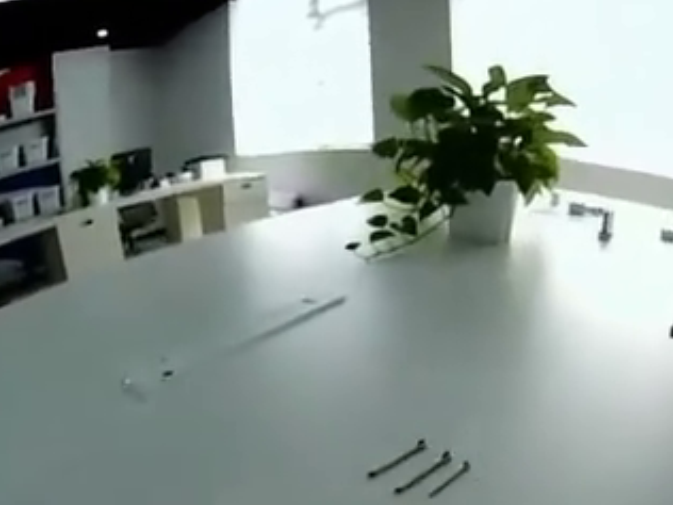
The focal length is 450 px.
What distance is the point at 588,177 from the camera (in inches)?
84.58

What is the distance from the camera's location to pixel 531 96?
777 millimetres

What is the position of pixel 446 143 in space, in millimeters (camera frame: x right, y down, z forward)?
(200, -209, 814)

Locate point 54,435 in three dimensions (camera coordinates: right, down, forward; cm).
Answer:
(-25.7, 14.8, 32.3)

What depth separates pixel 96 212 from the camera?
2540 mm

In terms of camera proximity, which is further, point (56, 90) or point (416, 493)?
point (56, 90)

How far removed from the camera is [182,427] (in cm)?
33.5

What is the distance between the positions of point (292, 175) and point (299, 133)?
36.7 centimetres

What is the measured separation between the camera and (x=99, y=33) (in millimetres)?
4370

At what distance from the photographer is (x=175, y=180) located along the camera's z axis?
352.1 cm

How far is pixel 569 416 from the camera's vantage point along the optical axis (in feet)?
1.023

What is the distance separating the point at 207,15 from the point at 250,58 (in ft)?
3.053

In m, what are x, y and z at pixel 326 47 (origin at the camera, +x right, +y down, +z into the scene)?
(-0.080, -1.624, 3.292)

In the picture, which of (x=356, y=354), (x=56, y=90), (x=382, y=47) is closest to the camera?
(x=356, y=354)

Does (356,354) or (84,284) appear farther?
(84,284)

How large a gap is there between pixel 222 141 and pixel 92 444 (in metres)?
4.355

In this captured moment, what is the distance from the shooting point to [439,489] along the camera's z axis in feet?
0.824

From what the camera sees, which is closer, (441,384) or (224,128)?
(441,384)

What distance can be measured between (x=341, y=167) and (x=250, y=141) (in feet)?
3.935

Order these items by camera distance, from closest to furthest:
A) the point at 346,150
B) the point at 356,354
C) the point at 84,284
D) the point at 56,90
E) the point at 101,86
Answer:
the point at 356,354, the point at 84,284, the point at 346,150, the point at 56,90, the point at 101,86

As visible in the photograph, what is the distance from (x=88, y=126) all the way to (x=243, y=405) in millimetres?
5228

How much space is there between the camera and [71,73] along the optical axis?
427.6 cm

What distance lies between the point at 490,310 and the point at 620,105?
2130mm
